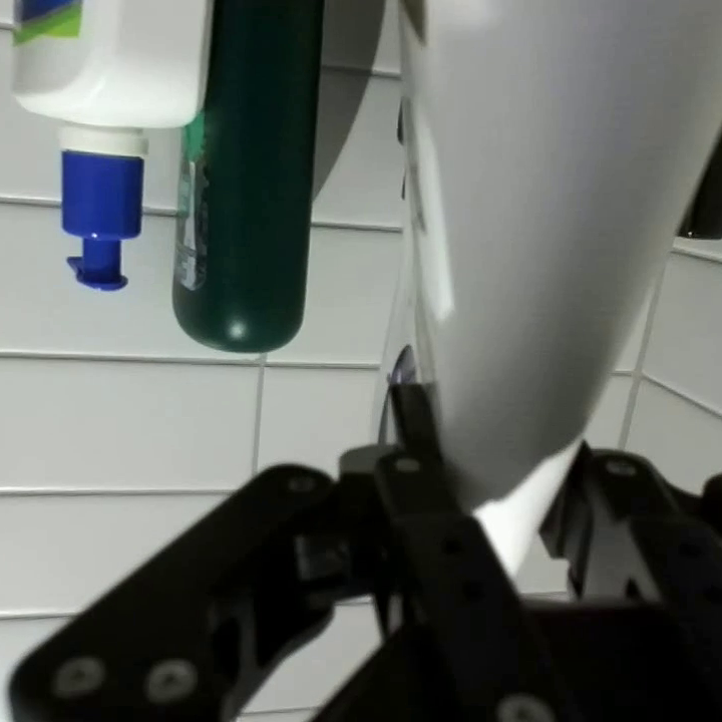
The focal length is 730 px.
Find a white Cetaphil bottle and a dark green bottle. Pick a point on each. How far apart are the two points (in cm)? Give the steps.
White Cetaphil bottle: pixel (107, 53), depth ≈ 22.8 cm
Dark green bottle: pixel (250, 136), depth ≈ 26.5 cm
Gap in the image plane ≈ 4.2 cm
Depth gap = 26.5 - 22.8 = 3.7 cm
Total distance = √(gap in the image plane² + depth gap²) = √(4.2² + 3.7²) = 5.6 cm
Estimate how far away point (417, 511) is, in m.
0.111
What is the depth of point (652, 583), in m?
0.096
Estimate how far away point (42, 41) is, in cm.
23.9
